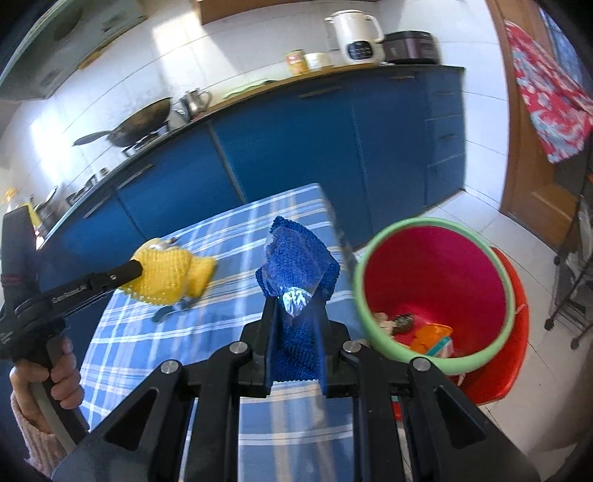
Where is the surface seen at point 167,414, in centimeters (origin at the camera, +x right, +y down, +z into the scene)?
(-3.5, 4.7, 4.2)

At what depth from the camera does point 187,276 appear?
19.7 centimetres

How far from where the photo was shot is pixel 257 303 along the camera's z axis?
0.969 ft

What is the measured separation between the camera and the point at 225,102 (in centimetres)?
56.2

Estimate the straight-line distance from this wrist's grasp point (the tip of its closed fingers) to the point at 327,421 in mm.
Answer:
129

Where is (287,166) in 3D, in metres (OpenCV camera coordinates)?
(-0.025, -0.268, 0.742)

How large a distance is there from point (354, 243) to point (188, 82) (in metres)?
1.16

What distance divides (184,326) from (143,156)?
0.57 meters

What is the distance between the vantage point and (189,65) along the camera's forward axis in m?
0.78

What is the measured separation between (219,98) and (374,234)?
1041 mm

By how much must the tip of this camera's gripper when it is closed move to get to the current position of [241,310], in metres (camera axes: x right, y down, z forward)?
(-0.074, 0.052, 0.165)

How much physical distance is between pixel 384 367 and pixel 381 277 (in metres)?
0.33

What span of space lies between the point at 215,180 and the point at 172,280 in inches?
22.68

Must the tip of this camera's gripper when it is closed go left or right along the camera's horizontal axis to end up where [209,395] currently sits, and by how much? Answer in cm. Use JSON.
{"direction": "left", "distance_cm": 2.5}

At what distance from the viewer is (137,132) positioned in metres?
0.64

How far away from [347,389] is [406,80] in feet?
3.42

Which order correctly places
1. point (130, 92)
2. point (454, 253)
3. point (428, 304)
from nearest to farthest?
1. point (454, 253)
2. point (428, 304)
3. point (130, 92)

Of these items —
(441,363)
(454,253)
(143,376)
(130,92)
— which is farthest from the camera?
(130,92)

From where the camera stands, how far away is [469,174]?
1038 mm

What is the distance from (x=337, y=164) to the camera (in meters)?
0.80

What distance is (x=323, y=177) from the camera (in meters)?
0.81

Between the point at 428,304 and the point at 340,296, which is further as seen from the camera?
the point at 428,304

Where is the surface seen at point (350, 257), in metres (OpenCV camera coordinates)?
(0.083, 0.018, 0.338)

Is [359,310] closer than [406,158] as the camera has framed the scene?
Yes

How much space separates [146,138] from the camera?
72.2 centimetres

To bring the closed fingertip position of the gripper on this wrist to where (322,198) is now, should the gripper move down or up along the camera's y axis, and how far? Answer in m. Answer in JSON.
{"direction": "up", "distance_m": 0.132}

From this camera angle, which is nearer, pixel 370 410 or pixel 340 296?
pixel 370 410
